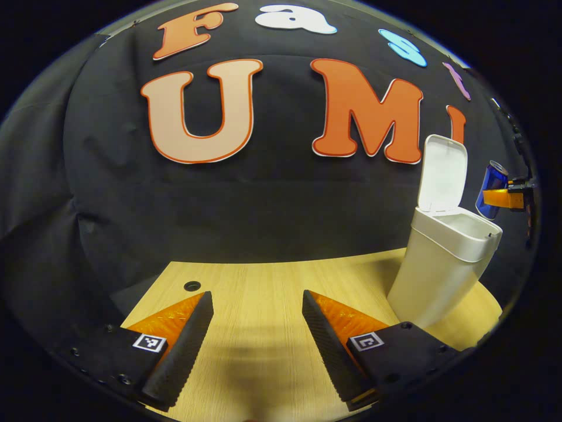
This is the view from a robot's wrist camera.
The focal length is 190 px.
larger camera distance pixel (238, 110) or the desktop seen at (257, 287) = The desktop seen at (257, 287)
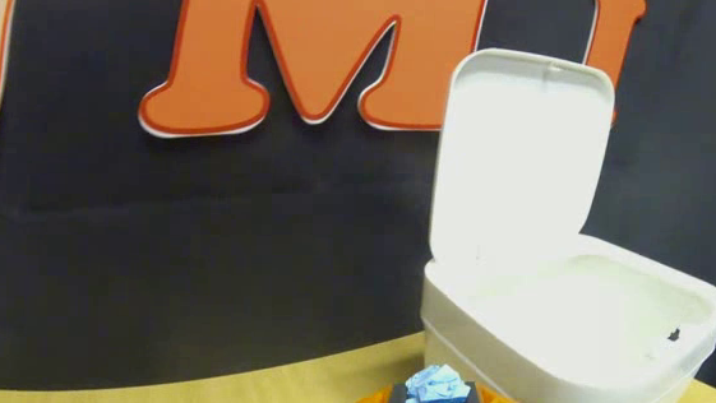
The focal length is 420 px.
larger camera distance pixel (166, 293) or pixel (666, 143) = Pixel (666, 143)
